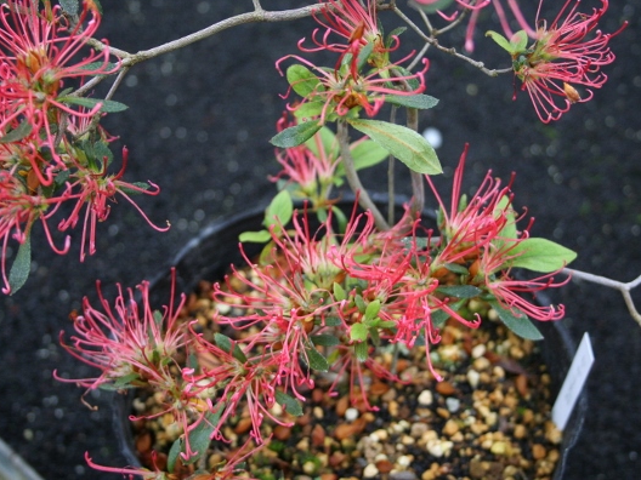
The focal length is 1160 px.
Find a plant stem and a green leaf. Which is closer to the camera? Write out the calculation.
Plant stem: at (356, 177), depth ≈ 39.1 cm
Green leaf: at (401, 144), depth ≈ 33.3 cm
Comparison: 33.3 < 39.1
Closer: green leaf
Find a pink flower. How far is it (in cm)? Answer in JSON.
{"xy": [565, 57], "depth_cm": 34.8}
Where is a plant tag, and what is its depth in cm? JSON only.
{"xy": [573, 383], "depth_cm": 39.9}
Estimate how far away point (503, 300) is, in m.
0.38
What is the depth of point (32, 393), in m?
0.53
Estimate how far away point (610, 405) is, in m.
0.52
